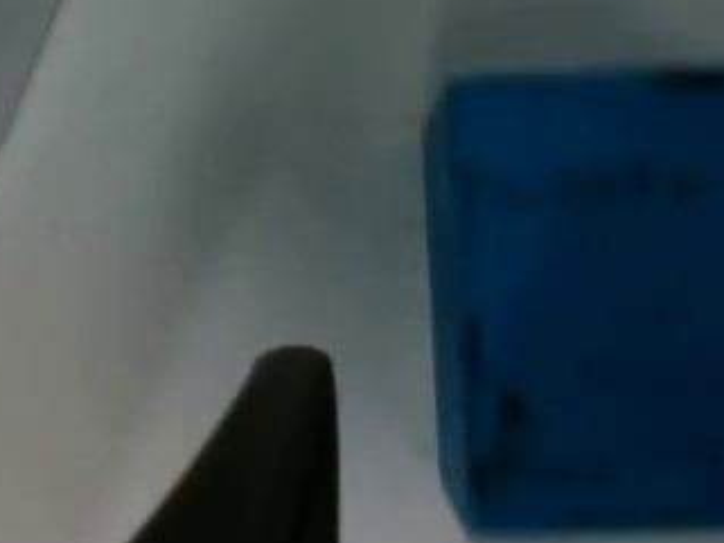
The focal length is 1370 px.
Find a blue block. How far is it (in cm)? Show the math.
Pixel: (673, 350)
Endpoints: (664, 71), (682, 526)
Size in pixels = √((682 - 664)² + (526 - 71)²) = 455 px
Physical size ≈ 4.7 cm
Depth = focal length × physical size / size in pixels = 1370 × 4.7 / 455 = 14.2 cm
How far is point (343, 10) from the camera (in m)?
0.201
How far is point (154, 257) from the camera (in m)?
0.193
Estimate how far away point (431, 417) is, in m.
0.189
